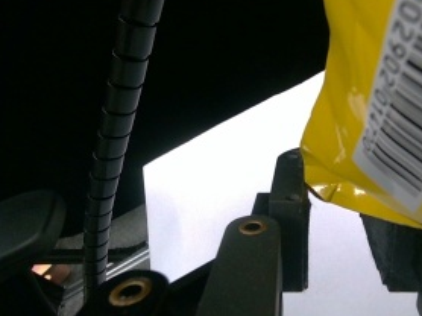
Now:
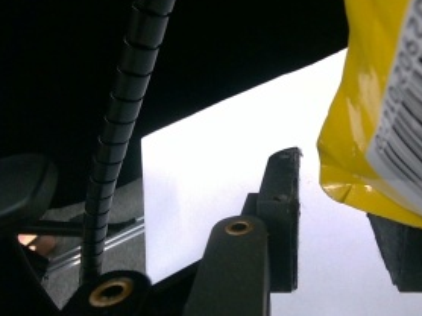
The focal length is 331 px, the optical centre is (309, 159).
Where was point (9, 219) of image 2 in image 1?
[22, 254]
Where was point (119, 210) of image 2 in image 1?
[129, 233]
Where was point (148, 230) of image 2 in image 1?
[152, 253]
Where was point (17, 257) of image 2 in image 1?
[32, 289]
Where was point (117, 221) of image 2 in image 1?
[129, 245]
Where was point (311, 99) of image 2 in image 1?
[303, 116]
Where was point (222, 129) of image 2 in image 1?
[220, 151]
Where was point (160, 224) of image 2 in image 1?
[165, 246]
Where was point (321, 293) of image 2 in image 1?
[317, 303]
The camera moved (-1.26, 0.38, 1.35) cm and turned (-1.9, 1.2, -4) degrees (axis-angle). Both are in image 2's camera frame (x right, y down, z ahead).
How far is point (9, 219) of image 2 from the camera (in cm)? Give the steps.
Match in image 1: (22, 254)
Lens distortion: small
With the camera's turn undone = (22, 254) rotated by (1.9, -1.2, 4) degrees = (6, 223)
Disparity in y = 223 − 219 = 4 px, too small to triangulate
Depth ≈ 17.4 cm
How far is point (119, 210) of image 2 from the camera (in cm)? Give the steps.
Match in image 1: (129, 233)
Lens distortion: small
With the camera's turn undone = (129, 233) rotated by (1.9, -1.2, 4) degrees = (117, 209)
Disparity in x = 117 − 119 = -2 px, too small to triangulate
Depth ≈ 126.5 cm
